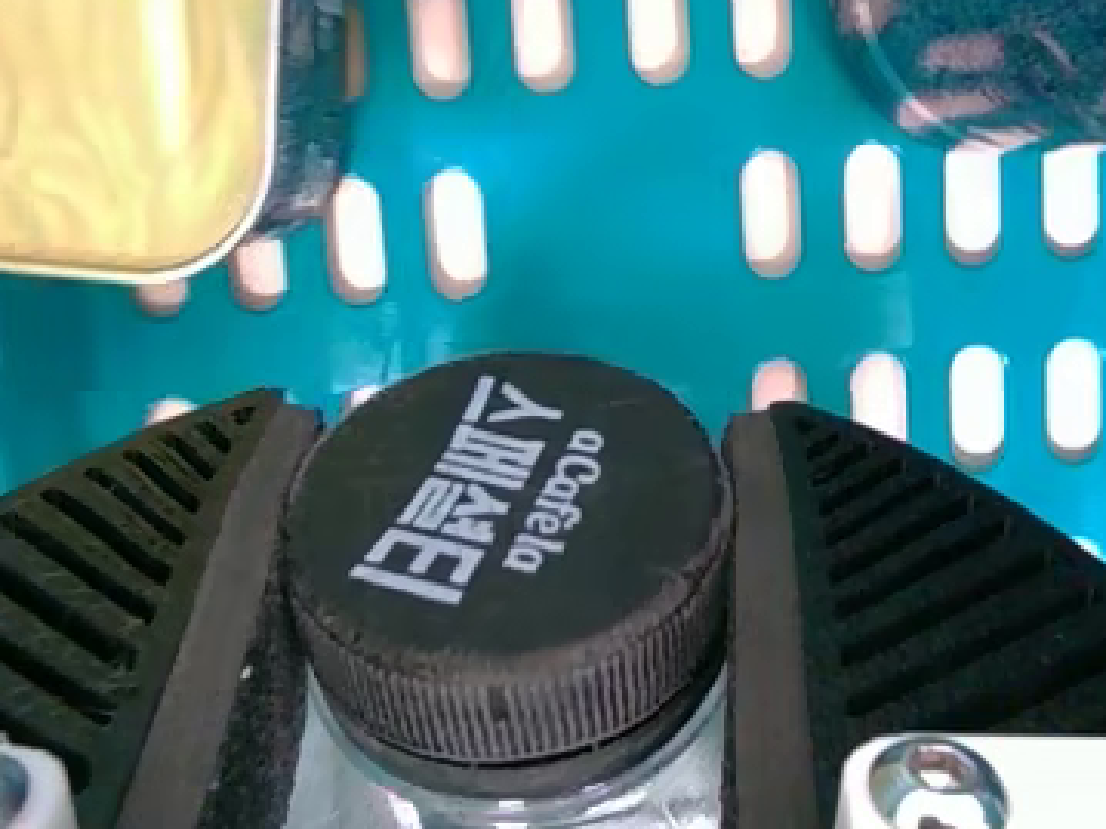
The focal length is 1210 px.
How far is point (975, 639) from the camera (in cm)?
8.8
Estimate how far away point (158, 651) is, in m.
0.086
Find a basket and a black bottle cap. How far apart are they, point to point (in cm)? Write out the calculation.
Basket: at (676, 204), depth ≈ 21.0 cm
Black bottle cap: at (509, 528), depth ≈ 10.4 cm
Gap across the image ≈ 4.3 cm
Depth gap = 21.0 − 10.4 = 10.6 cm
Distance = √(gap across the image² + depth gap²) = √(4.3² + 10.6²) = 11.4 cm
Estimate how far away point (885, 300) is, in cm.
21.4
